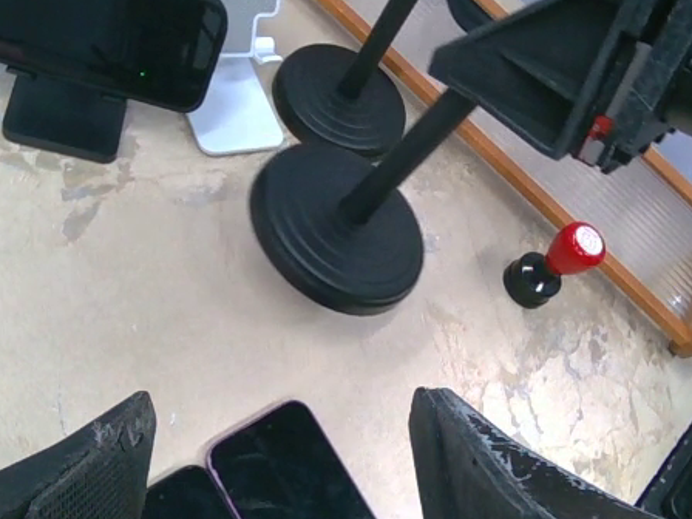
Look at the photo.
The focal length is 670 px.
**Question:** need distance the point at (532, 487) to the point at (629, 309)
[centimeters]
**Answer:** 53.0 cm

**Question:** Estimate the camera's range to the point at (532, 487). [centimeters]
**Answer:** 8.9 cm

**Question:** what depth is the point at (615, 159) at
[centimeters]
**Answer:** 25.3 cm

